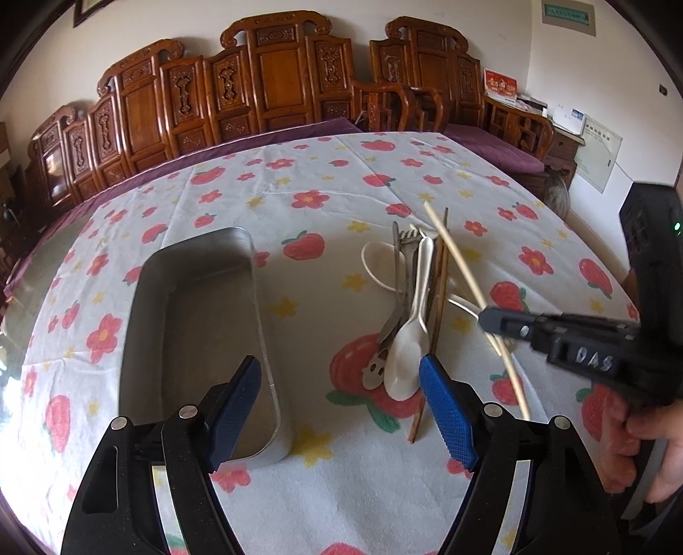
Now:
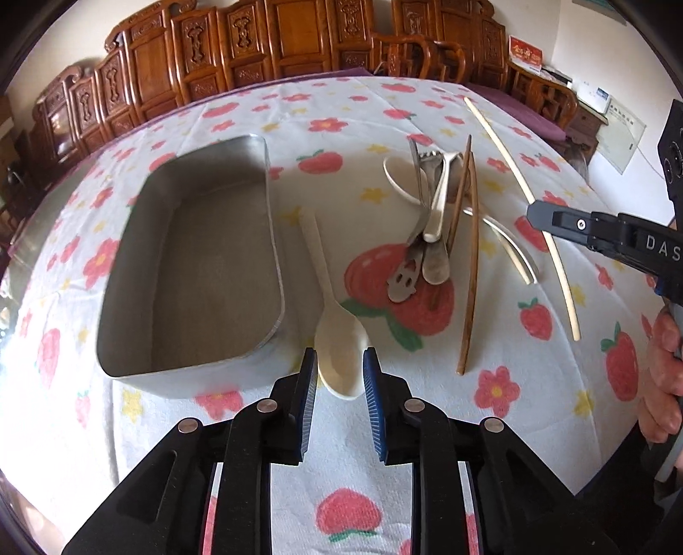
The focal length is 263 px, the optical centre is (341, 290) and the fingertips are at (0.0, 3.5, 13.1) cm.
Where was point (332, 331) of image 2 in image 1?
[320, 422]
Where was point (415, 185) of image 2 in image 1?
[393, 273]
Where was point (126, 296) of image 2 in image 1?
[138, 385]
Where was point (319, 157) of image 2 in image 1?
[302, 240]
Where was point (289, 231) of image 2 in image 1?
[278, 324]
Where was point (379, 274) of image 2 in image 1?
[360, 365]
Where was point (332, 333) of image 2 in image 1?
[320, 424]
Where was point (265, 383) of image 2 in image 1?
[267, 464]
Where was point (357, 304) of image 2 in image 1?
[342, 394]
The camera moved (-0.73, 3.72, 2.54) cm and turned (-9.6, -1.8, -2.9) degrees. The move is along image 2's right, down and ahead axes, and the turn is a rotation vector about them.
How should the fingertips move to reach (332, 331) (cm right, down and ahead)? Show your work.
In image 1: (320, 422)
Lens distortion: too large to triangulate
Estimated depth ≈ 15.6 cm
Right of the camera = (x - centre x) × depth / focal length = (332 - 341) × 15.6 / 263 = -0.5 cm
Down from the camera = (y - centre y) × depth / focal length = (331 - 290) × 15.6 / 263 = 2.4 cm
Offset = (right, down, depth) - fingertips = (-0.5, 2.4, 15.6) - (0.0, 3.5, 13.1) = (-0.5, -1.1, 2.5) cm
Between the fingers? no
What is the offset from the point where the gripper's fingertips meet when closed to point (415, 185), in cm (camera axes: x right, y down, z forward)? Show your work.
In image 1: (393, 273)
Lens distortion: too large to triangulate
Estimated depth ≈ 21.1 cm
Right of the camera ≈ 6.6 cm
Down from the camera ≈ -9.2 cm
Offset = (right, down, depth) - fingertips = (6.6, -9.2, 21.1) - (0.0, 3.5, 13.1) = (6.6, -12.7, 8.0) cm
Between the fingers? no
